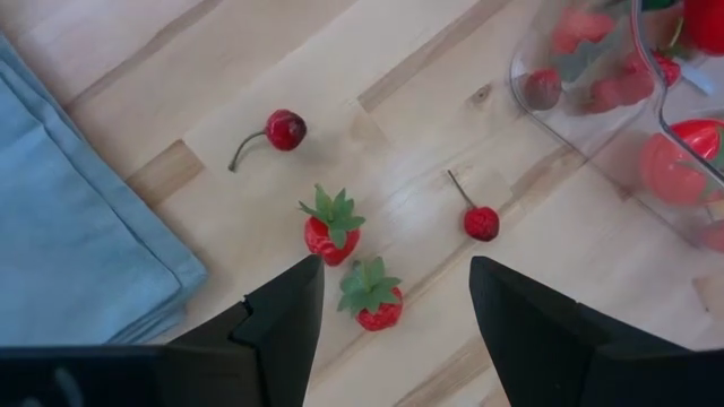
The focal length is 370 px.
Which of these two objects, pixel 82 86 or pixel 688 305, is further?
pixel 688 305

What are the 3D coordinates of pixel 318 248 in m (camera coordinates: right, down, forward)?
(-0.026, 0.023, 0.205)

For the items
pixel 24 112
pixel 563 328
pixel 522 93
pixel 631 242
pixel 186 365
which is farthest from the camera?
pixel 631 242

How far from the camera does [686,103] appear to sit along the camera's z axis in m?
0.263

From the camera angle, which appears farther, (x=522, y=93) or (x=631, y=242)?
(x=631, y=242)

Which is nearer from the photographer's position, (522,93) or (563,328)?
(563,328)

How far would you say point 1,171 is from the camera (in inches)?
7.35

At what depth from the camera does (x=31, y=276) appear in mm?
194

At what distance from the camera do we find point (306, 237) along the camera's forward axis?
20.9 cm

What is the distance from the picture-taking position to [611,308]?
0.889 feet

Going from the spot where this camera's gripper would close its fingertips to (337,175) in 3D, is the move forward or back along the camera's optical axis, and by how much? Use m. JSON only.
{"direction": "forward", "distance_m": 0.118}

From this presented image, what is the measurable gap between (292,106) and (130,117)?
0.090m

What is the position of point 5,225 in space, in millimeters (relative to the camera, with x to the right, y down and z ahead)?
(-188, 10, 190)

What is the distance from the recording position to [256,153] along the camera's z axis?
217 mm

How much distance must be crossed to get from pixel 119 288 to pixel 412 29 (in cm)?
22.7

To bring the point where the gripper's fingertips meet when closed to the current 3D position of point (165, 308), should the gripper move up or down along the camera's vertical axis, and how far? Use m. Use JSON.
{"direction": "down", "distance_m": 0.038}

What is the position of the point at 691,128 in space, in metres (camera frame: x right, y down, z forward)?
(0.199, -0.048, 0.220)

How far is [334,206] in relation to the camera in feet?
0.684

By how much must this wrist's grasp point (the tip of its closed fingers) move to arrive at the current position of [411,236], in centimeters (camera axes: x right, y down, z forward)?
(2.0, 0.1, 12.9)

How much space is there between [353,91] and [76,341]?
210mm

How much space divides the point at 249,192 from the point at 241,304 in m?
0.155

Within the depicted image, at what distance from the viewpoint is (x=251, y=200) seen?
0.720 ft

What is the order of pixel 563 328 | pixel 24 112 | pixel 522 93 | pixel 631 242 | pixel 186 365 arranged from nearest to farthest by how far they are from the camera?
pixel 186 365 < pixel 563 328 < pixel 24 112 < pixel 522 93 < pixel 631 242

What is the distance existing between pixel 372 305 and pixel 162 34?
0.194 meters

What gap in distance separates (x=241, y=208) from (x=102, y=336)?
0.332 ft

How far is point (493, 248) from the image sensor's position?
250mm

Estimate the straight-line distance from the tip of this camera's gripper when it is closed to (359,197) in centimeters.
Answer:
12.4
